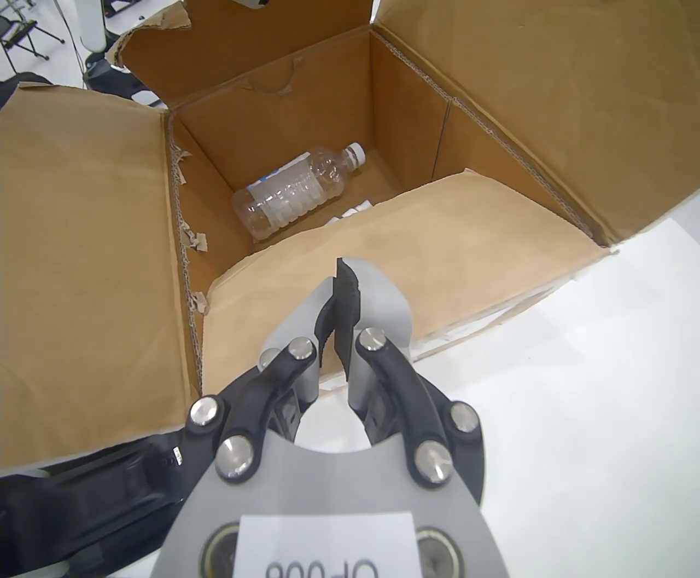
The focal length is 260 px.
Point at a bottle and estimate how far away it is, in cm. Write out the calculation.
Location: (317, 175)
Endpoints: (241, 220), (363, 151)
Span in pixels = √((363 - 241)² + (220 - 151)²) = 140 px
Actual span ≈ 18.1 cm
Distance = focal length × actual span / span in pixels = 260 × 18.1 / 140 = 33.6 cm
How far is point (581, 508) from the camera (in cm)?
20.1
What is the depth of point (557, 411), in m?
0.23
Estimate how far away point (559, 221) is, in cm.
14.6
